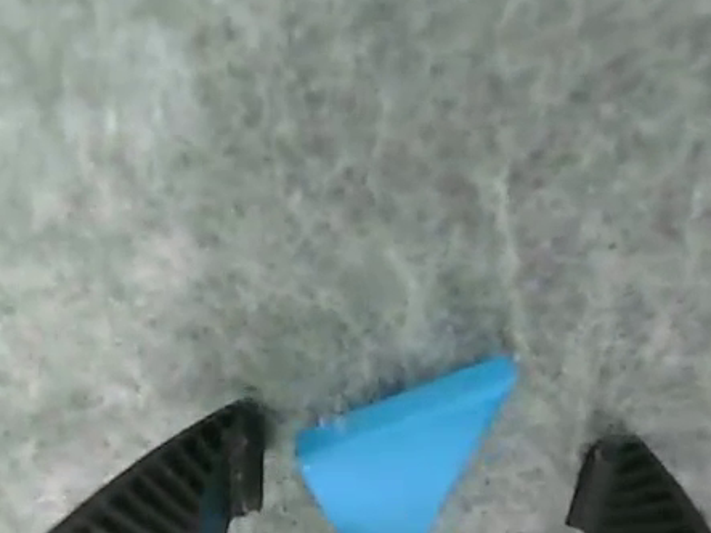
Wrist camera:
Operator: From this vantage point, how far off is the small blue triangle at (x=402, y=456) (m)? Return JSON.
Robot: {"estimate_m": 0.111}
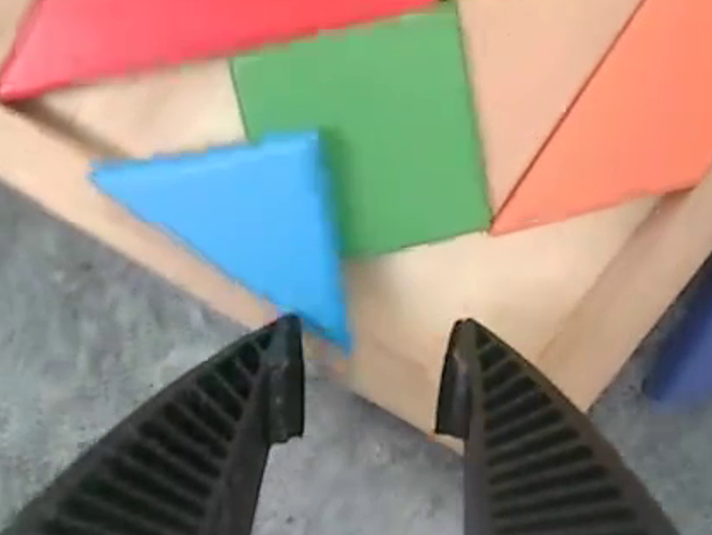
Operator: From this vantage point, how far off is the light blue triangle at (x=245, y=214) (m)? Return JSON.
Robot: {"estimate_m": 0.122}
